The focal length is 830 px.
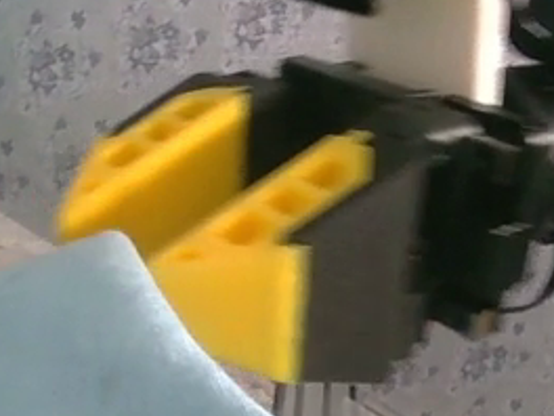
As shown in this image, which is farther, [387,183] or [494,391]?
[494,391]

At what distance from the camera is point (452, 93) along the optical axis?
225 millimetres

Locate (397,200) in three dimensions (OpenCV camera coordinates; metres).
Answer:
(0.027, -0.001, 0.185)

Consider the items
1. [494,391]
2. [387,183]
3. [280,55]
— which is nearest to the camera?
[387,183]

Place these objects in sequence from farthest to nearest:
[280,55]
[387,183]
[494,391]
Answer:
[494,391], [280,55], [387,183]

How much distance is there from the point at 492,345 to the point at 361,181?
61.0cm

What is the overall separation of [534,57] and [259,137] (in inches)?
3.74

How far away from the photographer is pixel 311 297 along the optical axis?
7.02 inches

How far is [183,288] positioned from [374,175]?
4.9 centimetres

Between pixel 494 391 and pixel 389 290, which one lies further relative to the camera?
pixel 494 391

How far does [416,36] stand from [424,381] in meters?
0.595

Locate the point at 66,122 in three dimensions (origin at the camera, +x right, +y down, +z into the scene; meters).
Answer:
(-0.175, -0.069, 0.695)

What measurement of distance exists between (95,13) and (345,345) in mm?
525

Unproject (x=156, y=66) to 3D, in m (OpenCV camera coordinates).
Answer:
(-0.096, -0.111, 0.670)

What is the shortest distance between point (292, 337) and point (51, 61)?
549mm

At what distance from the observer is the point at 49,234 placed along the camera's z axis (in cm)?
73.4

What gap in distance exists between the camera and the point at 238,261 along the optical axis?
0.566ft

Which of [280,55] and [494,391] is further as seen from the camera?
[494,391]

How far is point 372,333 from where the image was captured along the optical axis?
0.194 metres

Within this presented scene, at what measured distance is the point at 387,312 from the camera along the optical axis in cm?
19.5

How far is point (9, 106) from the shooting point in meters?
0.692

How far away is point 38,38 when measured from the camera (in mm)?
668

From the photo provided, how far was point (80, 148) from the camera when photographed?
2.305ft
